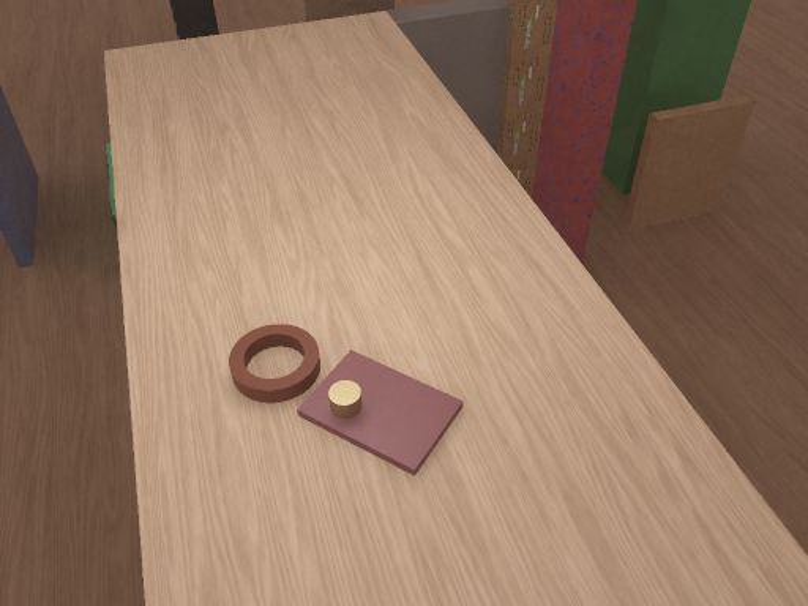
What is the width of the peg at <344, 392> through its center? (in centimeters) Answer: 3.8
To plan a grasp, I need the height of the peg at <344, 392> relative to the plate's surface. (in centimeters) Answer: 2.5
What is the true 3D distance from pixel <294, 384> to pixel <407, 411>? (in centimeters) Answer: 14.1
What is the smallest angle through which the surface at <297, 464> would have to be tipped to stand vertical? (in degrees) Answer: 90
